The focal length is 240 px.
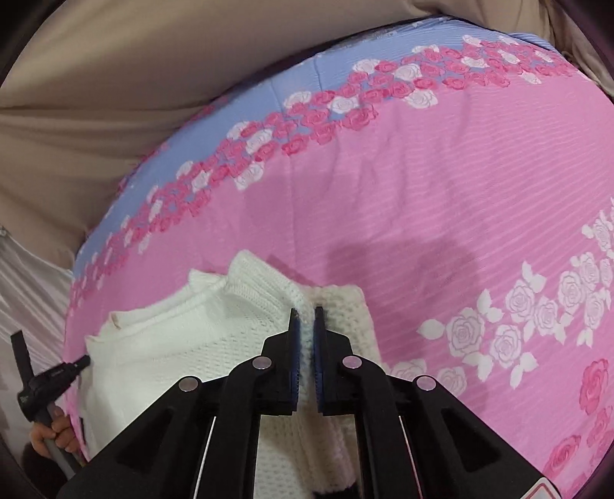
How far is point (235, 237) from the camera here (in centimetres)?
21.0

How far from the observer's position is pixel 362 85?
0.225 m

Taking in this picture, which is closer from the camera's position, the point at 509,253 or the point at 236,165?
the point at 509,253

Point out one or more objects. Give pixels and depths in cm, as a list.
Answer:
- sheet (422, 192): 15.1 cm

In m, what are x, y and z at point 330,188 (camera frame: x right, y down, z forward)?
(0.020, -0.056, 0.187)

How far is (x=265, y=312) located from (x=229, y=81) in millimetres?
463

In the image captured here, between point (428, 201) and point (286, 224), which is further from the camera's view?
point (286, 224)

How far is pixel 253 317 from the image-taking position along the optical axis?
154 millimetres

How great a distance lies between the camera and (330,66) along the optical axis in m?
0.257

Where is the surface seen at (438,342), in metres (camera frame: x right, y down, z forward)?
(0.074, 0.048, 0.112)

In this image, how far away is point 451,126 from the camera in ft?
0.524

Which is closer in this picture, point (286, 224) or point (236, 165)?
point (286, 224)

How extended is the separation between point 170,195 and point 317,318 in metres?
0.309

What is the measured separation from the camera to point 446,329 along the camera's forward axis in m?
0.113

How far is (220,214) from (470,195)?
0.225 m

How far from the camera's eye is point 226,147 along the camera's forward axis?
11.20 inches

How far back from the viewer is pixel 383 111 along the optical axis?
19.7cm

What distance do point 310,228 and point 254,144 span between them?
0.154 meters
